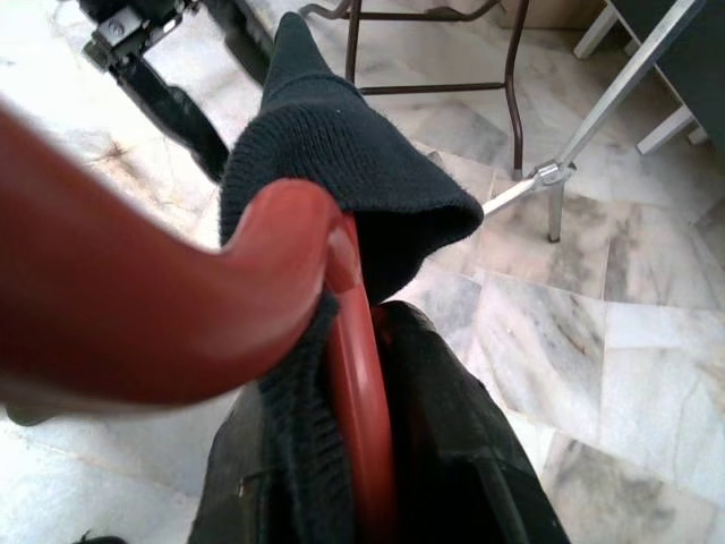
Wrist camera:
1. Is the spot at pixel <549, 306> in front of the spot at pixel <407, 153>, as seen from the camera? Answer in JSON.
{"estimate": false}
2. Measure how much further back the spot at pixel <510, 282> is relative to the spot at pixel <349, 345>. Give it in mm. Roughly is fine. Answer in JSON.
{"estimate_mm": 998}
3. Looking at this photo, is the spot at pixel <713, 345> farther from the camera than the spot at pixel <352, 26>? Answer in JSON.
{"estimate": true}
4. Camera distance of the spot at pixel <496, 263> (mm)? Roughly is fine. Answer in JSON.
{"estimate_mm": 1076}
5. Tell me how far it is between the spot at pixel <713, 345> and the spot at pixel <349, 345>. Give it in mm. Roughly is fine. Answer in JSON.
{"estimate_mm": 1386}
